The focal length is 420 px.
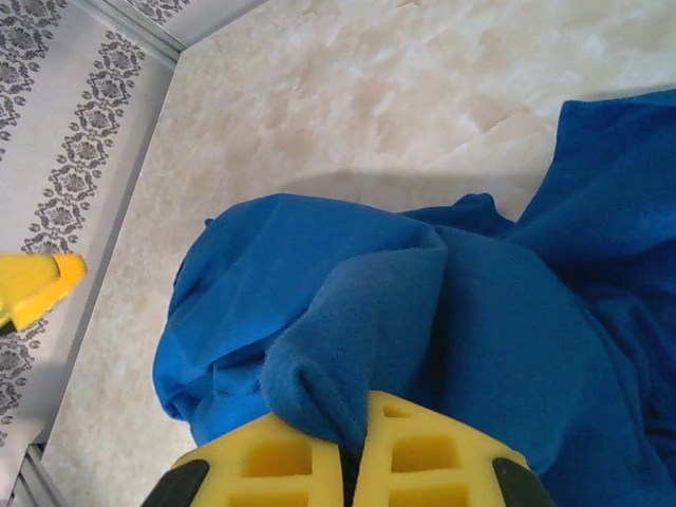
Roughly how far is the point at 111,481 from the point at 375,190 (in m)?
0.442

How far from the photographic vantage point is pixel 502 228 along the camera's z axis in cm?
24.8

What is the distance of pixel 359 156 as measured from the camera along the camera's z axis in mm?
359

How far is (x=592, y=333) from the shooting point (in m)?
0.170

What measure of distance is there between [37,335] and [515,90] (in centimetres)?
75.7

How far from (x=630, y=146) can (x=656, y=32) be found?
7.8 centimetres

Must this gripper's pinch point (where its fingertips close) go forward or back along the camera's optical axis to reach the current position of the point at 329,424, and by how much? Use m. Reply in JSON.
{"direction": "back", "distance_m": 0.020}

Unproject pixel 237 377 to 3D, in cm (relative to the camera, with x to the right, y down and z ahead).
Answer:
(-6.4, 7.6, 26.3)

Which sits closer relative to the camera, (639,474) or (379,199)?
(639,474)

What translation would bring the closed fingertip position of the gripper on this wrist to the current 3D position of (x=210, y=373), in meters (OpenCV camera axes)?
(-0.092, 0.047, 0.202)

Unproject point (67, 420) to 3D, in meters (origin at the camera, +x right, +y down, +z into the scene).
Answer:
(-0.391, 0.235, 0.592)

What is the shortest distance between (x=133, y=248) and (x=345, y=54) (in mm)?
420

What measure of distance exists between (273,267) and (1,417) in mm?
652

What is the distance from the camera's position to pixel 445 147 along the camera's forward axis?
11.95 inches

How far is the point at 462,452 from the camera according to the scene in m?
0.065

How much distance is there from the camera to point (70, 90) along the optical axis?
68.2cm

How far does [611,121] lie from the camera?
223 millimetres

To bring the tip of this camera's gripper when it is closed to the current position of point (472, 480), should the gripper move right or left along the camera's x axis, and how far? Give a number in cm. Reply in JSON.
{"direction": "right", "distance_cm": 1.8}

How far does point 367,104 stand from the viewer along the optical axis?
0.373 m

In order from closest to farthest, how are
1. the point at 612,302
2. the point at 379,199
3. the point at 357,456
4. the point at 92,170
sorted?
the point at 357,456
the point at 612,302
the point at 379,199
the point at 92,170

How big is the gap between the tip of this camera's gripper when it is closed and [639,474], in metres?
0.133

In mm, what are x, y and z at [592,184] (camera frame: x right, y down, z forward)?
(129, -38, 210)

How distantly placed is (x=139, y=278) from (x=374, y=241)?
463 mm

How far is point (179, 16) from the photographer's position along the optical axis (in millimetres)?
704

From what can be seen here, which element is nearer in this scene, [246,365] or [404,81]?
[246,365]

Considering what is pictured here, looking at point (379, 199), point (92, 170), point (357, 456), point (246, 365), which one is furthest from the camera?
point (92, 170)

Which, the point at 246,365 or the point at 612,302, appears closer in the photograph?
the point at 612,302
